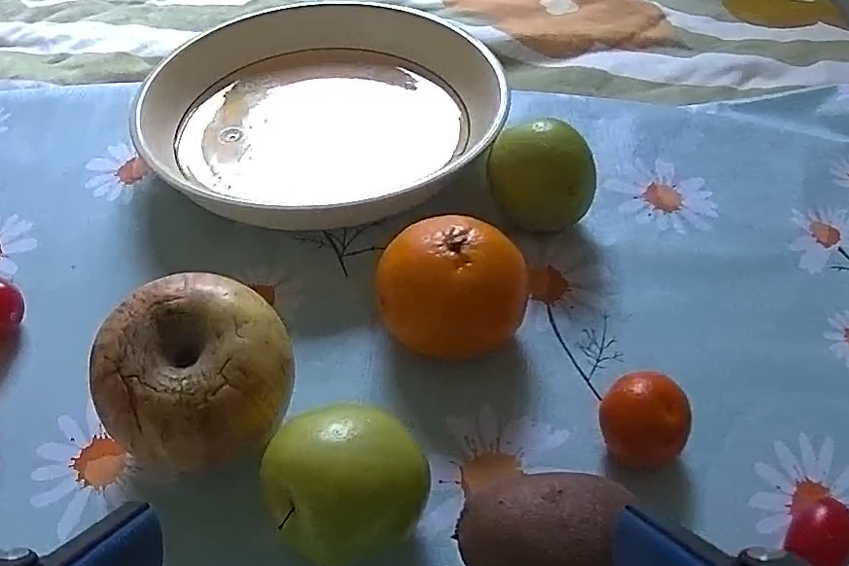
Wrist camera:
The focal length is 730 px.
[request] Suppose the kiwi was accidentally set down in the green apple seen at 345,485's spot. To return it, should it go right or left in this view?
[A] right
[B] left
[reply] A
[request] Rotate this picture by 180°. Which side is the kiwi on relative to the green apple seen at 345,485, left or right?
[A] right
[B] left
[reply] B
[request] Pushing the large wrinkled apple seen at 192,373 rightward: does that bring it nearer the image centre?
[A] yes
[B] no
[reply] A
